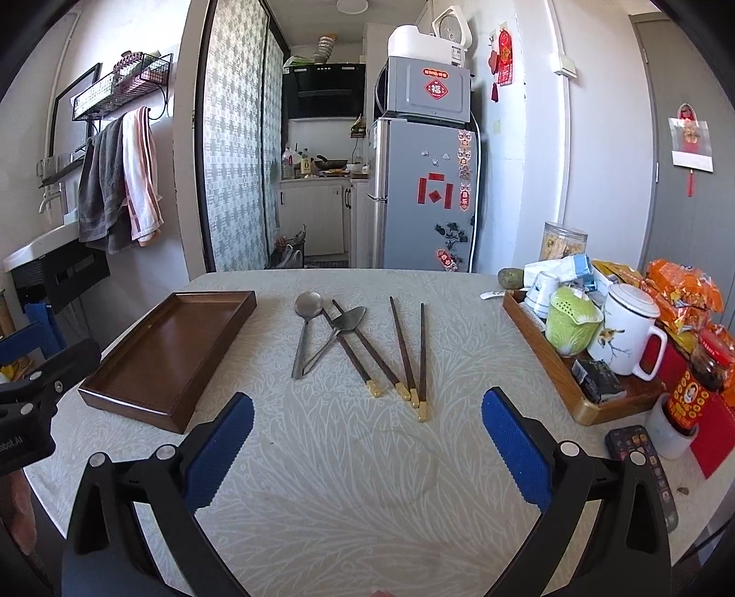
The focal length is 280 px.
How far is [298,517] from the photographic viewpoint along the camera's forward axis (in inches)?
6.52

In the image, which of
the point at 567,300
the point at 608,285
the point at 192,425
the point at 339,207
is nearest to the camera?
the point at 192,425

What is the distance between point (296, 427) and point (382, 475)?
3.73 inches

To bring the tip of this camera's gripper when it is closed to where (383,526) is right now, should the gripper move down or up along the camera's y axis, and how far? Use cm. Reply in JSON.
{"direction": "down", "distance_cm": 12.2}

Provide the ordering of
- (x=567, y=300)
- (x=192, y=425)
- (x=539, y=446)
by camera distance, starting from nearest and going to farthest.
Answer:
(x=539, y=446) → (x=192, y=425) → (x=567, y=300)

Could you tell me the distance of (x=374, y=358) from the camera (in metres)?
0.34

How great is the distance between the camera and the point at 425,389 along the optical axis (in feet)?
0.95

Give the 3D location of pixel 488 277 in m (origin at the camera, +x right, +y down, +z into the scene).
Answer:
(0.280, -0.074, 0.603)

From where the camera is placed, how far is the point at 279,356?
1.135 feet

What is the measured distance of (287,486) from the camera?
0.19 m

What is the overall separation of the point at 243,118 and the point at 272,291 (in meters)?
1.36

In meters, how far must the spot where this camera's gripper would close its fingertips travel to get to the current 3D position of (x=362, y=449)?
0.13

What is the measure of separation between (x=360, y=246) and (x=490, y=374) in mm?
1268

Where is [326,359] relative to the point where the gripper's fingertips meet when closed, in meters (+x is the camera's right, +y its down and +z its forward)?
(-0.051, 0.025, 0.215)

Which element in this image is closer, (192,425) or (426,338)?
(192,425)

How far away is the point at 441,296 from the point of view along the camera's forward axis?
509 mm

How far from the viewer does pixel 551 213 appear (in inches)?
31.70

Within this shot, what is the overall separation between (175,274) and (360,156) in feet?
7.16

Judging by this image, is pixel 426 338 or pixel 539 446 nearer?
pixel 539 446

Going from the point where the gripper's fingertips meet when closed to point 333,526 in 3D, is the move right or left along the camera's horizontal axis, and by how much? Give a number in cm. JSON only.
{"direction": "left", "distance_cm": 2.5}

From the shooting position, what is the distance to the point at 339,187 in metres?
2.17

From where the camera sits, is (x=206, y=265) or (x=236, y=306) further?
(x=206, y=265)

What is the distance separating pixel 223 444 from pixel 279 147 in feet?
8.81

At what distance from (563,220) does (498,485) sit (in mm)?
992

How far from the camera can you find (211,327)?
1.265 ft

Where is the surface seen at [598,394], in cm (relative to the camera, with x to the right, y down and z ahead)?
(26.3, 9.6, 22.9)

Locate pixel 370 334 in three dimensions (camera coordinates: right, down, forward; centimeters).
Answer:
(0.6, 3.4, 39.5)
